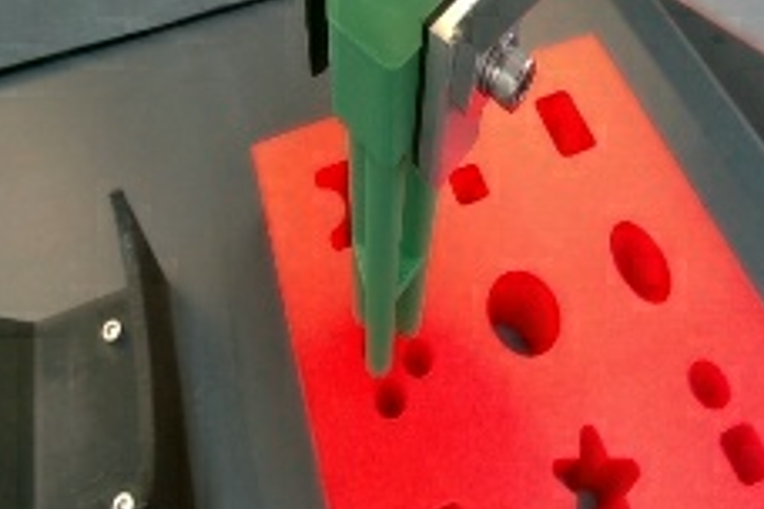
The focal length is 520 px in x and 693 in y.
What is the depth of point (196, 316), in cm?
31.5
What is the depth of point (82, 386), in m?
0.289
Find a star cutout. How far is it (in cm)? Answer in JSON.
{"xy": [598, 480], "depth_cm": 24.5}
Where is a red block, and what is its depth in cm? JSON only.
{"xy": [594, 403], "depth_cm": 24.1}
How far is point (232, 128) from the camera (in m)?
0.376
